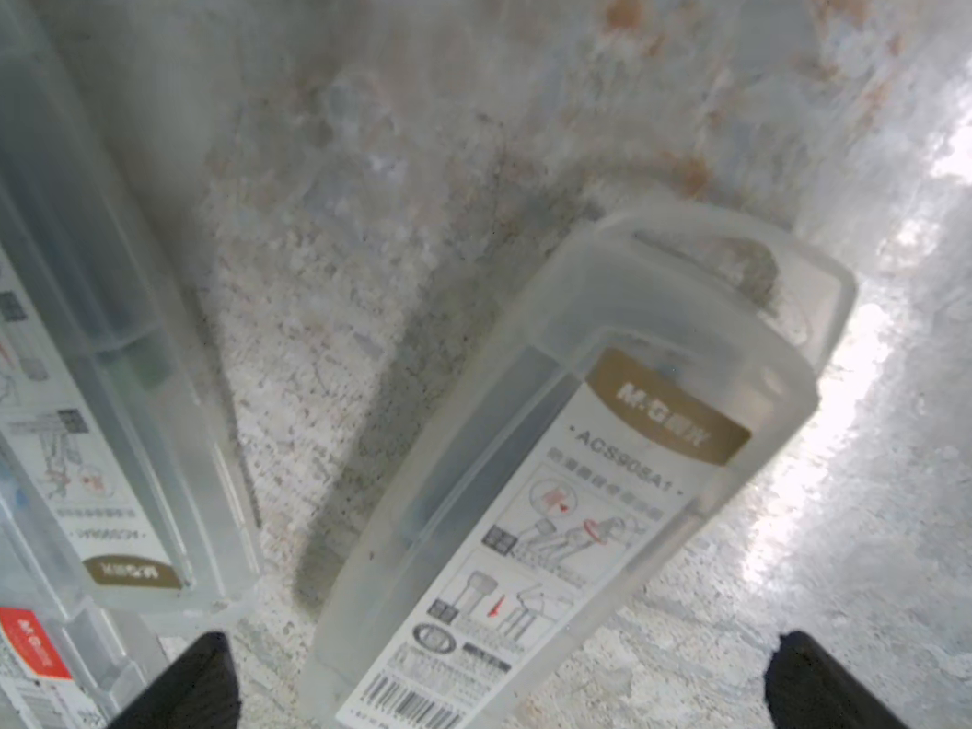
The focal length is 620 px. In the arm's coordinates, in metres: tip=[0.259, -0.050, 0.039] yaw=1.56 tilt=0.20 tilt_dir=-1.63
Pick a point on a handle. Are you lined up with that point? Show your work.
Handle: at (816, 288)
Where the gripper would land: (510, 575)
Gap right in the picture ≈ 0.044 m
Gap up in the picture ≈ 0.047 m
Picture right, in the arm's axes = (cos(yaw), sin(yaw)) = (cos(1.56), sin(1.56)) = (0.011, 1.000)
Picture up, in the arm's axes = (-sin(yaw), cos(yaw)) = (-1.000, 0.011)
Move = gap right · picture right + gap up · picture up = 0.044 · (0.011, 1.000) + 0.047 · (-1.000, 0.011) = (-0.047, 0.045) m
Target = tip + move = (0.259, -0.050) + (-0.047, 0.045) = (0.212, -0.005) m
Length of the move = √((-0.047)² + 0.045²) = 0.065 m
Lined up (within 0.02 m)? 0.065 ≥ 0.02, so no
